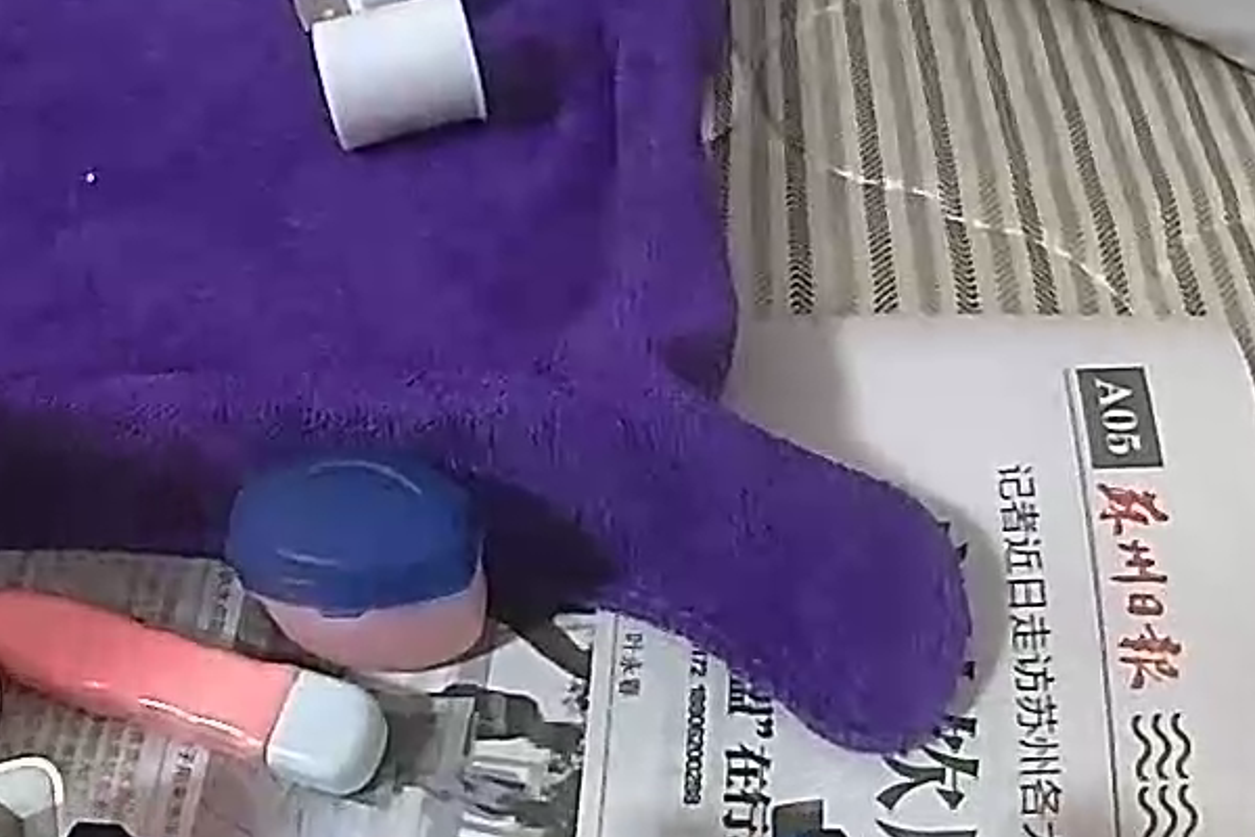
<question>For a grab at the centre of this view, which way should the robot correct to get the white roll, left or right?</question>
<answer>left</answer>
<question>If a detector's box for the white roll landed squarely on the pink tube, is the box displaced to the left or right of where it belongs?</question>
<answer>left</answer>
<question>Is it false that the pink tube sits right of the photo's centre?</question>
<answer>yes</answer>
